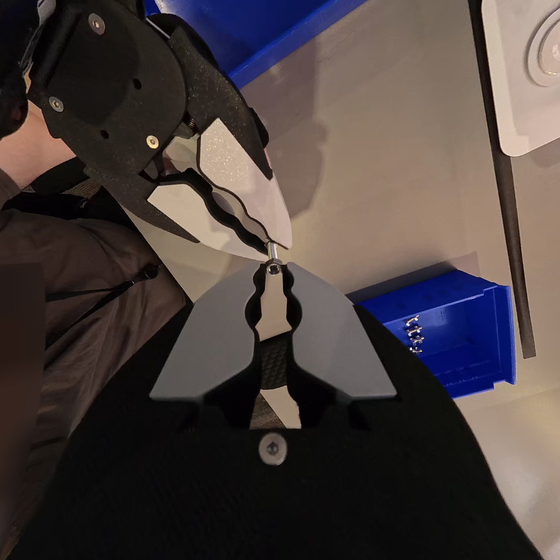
**If I'm looking through this camera, how far away is point (477, 328)?**
47.7cm

**I'm wondering how far point (302, 275) is from point (42, 251).**
44.5cm

**Of point (35, 58) and point (42, 251), which has the smaller depth?**
Point (35, 58)

**How far is point (548, 181) from where the picture was taken?**
39.7cm

**Which is closer to the camera if you compare point (275, 342) and point (302, 275)?**
Point (302, 275)

**Report the depth value at point (203, 524).**
4.1cm

**Calculate the distance from point (35, 58) to point (275, 342).**
48.5cm

